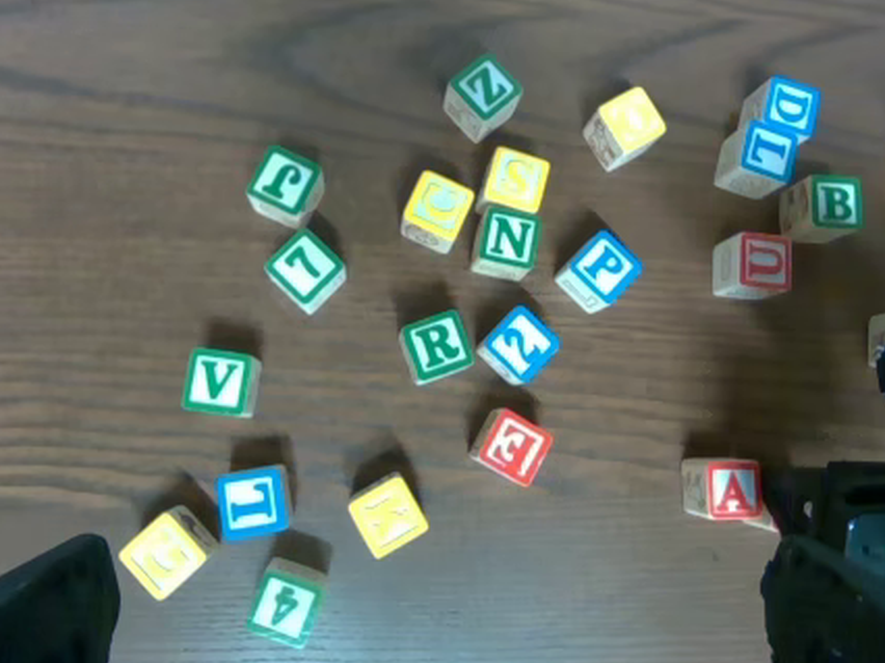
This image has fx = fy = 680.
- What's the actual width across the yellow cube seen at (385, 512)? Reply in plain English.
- roughly 3.0cm
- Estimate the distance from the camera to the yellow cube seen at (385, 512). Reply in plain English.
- Around 33.0cm.
